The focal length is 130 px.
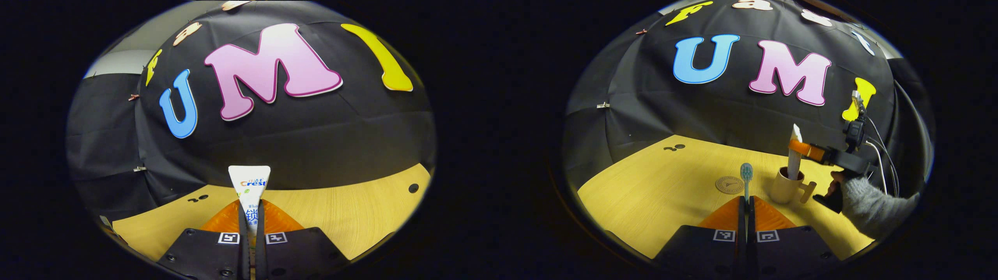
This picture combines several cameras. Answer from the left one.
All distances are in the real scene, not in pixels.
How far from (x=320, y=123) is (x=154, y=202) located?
3.865 feet

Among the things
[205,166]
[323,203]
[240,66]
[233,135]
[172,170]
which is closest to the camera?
[323,203]

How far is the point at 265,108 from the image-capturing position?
1.046ft

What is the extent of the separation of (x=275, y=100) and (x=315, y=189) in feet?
1.096

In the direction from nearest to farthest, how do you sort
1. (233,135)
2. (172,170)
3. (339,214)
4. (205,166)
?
(339,214) → (233,135) → (205,166) → (172,170)

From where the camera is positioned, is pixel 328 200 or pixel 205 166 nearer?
pixel 328 200

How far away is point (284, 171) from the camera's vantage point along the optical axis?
0.374 m

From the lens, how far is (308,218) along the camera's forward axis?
0.228 metres

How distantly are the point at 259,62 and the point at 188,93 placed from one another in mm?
315

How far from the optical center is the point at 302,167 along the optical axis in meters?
0.339

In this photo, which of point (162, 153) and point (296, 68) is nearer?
point (296, 68)

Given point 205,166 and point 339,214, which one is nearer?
point 339,214

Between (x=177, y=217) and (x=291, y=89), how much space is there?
2.071 feet

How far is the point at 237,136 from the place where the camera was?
0.398 m

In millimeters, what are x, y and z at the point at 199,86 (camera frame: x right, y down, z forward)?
(-185, -237, 391)

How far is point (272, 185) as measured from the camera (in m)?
0.430

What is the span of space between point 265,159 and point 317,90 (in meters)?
0.273

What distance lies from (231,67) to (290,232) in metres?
0.424

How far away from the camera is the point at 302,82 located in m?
0.247

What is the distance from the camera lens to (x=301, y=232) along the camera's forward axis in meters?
0.061

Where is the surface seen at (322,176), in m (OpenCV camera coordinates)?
(0.216, 0.109, 0.317)

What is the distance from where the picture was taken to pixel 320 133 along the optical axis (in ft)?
0.913

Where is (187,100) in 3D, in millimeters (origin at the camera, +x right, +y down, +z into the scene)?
(-252, -200, 439)
